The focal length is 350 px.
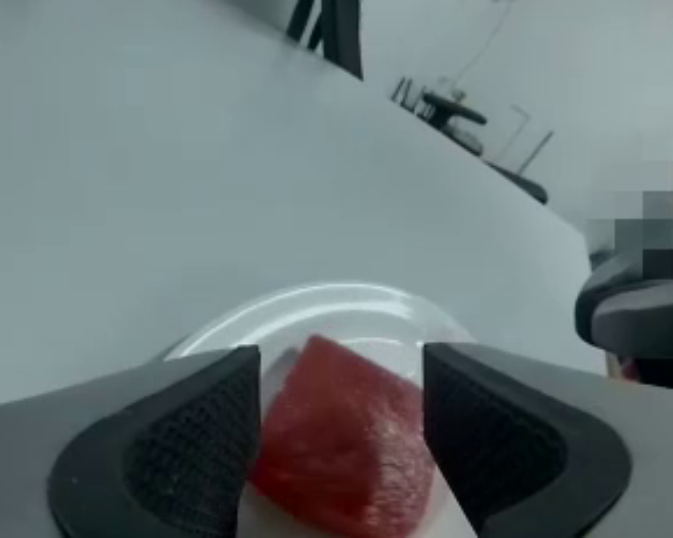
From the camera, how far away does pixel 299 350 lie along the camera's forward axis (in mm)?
152

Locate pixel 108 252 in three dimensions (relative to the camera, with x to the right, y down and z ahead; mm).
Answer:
(-102, -3, 143)

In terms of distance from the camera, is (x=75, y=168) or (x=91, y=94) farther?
(x=91, y=94)

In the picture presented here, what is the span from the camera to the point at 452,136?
222.8cm

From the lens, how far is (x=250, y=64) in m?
0.405

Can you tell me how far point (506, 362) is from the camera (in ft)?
0.277

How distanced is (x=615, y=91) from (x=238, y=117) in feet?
9.783

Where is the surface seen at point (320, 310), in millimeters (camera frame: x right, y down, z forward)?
(-7, 20, 166)

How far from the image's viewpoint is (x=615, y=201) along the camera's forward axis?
2340mm

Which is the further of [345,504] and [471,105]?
[471,105]

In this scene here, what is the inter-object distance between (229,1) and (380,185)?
87.9cm

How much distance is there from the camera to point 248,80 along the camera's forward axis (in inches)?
14.10

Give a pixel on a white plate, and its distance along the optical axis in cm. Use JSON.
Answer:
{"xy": [287, 317], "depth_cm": 15.5}

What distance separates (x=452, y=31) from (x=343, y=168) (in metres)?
2.524

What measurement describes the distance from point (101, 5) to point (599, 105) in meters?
3.038

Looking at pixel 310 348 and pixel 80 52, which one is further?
pixel 80 52

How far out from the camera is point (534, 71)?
2220 mm

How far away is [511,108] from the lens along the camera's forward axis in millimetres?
2443
